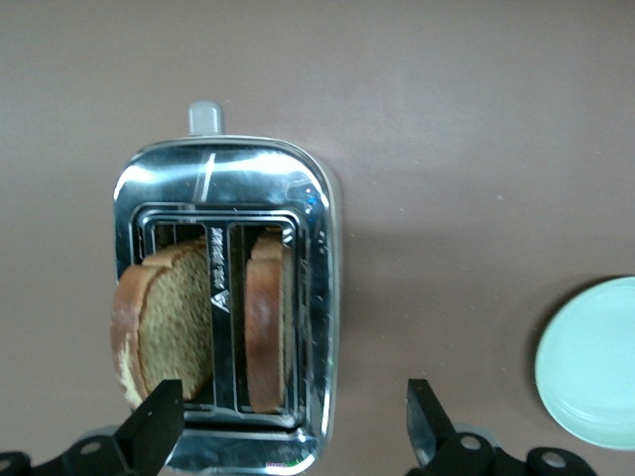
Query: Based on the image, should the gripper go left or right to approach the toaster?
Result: left
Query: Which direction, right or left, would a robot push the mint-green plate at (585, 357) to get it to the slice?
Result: left
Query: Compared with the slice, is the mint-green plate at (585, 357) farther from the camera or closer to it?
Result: farther
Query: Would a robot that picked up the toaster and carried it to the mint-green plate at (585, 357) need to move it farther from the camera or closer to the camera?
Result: farther
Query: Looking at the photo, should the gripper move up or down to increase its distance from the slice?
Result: down
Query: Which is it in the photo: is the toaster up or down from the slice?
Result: up
